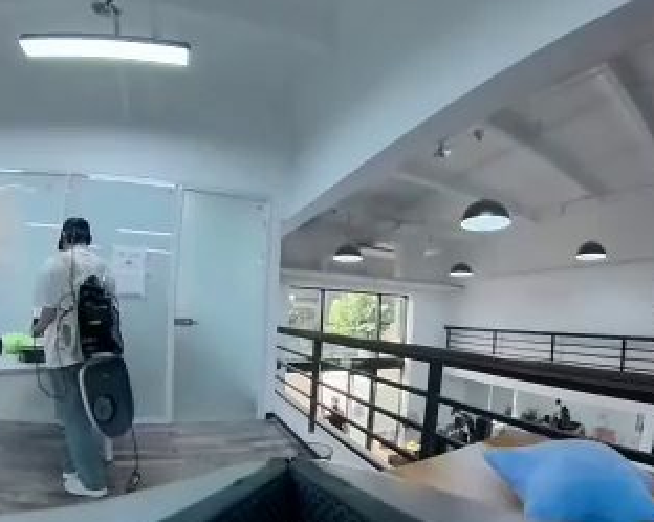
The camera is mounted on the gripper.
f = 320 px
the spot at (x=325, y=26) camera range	2672 mm
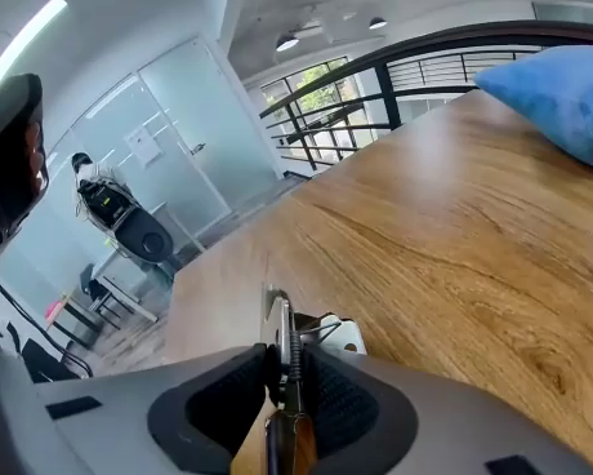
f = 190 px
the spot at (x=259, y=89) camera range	4788 mm
